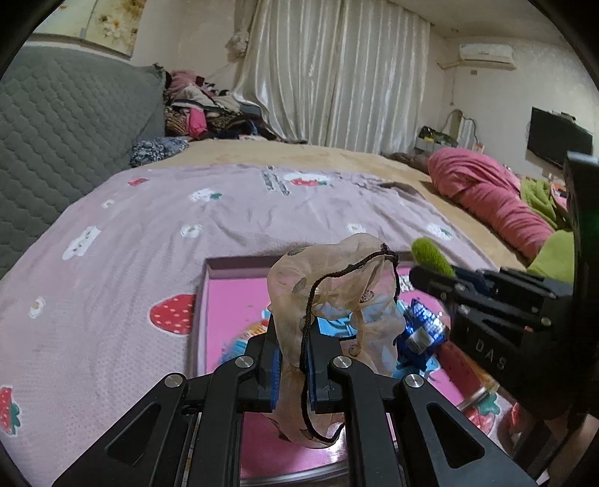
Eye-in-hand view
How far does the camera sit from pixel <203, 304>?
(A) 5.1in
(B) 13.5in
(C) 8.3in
(C)
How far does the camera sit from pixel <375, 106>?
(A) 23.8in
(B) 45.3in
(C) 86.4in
(C)
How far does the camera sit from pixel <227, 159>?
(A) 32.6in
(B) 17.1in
(A)
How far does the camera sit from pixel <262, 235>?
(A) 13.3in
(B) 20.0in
(A)
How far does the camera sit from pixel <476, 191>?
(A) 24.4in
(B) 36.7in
(A)
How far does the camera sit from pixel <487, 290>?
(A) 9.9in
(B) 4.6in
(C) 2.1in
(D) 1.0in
(B)
